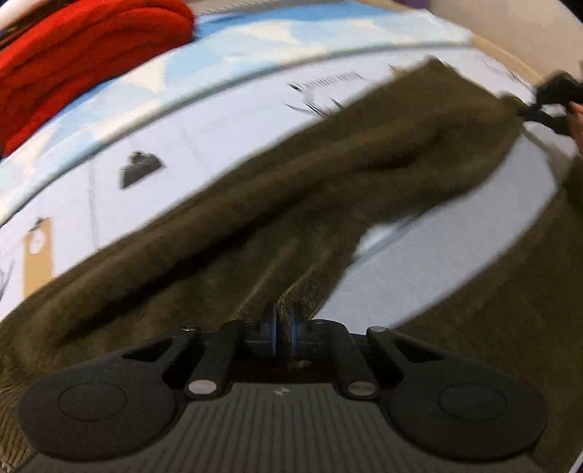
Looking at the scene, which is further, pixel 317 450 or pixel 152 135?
pixel 152 135

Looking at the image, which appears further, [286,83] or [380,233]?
[286,83]

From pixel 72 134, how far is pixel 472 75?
0.866 m

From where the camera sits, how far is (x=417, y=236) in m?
0.209

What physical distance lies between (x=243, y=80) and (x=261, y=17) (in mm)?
515

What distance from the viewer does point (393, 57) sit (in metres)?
0.445

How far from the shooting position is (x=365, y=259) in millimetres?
196

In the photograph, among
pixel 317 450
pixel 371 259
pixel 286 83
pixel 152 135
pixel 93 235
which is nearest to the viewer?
pixel 317 450

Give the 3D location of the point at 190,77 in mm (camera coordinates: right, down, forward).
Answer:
(-176, -310, 414)

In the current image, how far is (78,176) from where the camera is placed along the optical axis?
11.75 inches

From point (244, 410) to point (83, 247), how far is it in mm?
276

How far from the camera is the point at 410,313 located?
17.4 centimetres

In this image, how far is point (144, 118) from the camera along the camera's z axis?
350 millimetres

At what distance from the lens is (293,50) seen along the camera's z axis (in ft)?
1.478

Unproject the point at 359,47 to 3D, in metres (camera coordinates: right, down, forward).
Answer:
(0.163, -0.429, 0.462)

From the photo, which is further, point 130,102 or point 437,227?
point 130,102

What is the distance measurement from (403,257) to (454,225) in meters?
0.070

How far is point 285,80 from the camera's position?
1.245 ft

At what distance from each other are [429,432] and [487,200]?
11.10 inches

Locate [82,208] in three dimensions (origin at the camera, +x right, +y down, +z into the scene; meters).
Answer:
(-0.250, -0.043, 0.264)

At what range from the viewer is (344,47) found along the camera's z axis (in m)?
0.459

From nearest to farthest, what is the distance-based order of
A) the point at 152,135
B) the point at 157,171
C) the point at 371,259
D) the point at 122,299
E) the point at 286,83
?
the point at 122,299, the point at 371,259, the point at 157,171, the point at 152,135, the point at 286,83

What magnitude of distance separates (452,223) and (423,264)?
0.192 ft
